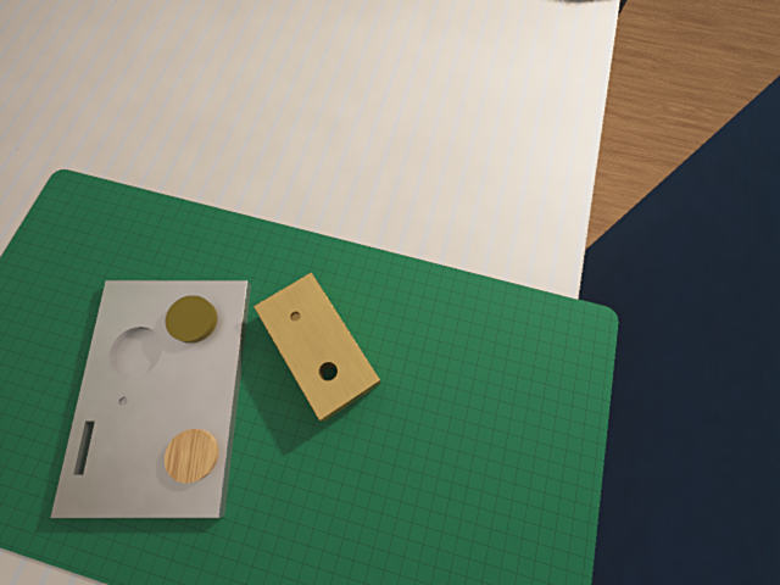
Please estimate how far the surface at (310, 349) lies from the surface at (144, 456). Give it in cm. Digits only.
17
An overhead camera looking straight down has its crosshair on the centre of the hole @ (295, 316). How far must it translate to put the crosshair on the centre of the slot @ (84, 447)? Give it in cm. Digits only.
21
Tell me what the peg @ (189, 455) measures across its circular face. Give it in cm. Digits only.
4
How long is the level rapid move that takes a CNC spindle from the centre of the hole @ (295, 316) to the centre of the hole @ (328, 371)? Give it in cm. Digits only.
6
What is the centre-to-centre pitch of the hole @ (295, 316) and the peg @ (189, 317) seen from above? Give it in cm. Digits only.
10
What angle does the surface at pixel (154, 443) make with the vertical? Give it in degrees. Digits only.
90
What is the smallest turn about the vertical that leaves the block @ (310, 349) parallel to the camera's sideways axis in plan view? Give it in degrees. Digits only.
57
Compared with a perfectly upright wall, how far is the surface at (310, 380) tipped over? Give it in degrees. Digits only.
90
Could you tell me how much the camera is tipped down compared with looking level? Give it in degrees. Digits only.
72
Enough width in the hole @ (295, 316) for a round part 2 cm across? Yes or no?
no
